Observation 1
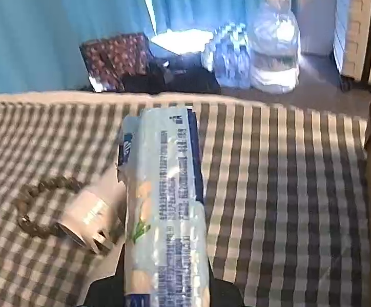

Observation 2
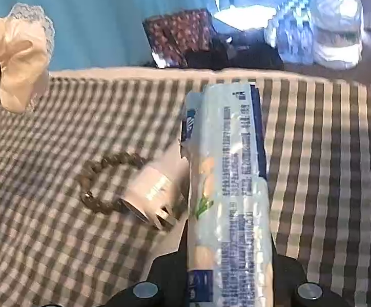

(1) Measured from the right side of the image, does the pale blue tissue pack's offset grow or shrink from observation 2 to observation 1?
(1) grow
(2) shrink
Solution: 1
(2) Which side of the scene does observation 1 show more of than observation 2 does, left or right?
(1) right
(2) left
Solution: 1
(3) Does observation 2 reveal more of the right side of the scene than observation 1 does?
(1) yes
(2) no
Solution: 2
